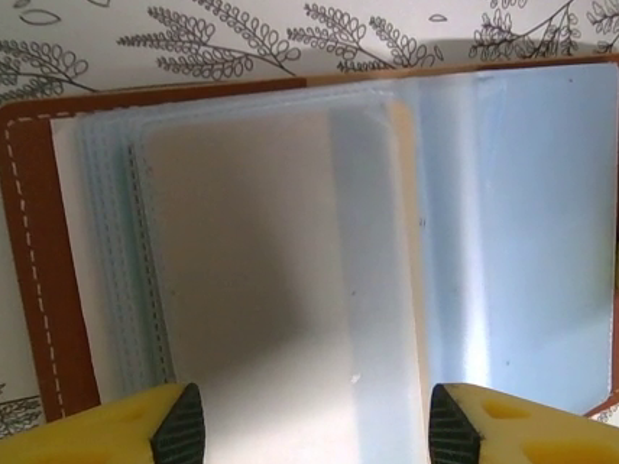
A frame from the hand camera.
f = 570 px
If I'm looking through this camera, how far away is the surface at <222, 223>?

10.5 cm

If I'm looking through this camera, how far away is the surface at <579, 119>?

14.2 cm

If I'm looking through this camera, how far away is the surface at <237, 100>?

10.6 cm

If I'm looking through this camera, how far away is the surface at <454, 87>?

12.2 cm

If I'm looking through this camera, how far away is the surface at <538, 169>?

13.8 cm

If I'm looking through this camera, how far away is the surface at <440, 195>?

12.6 cm

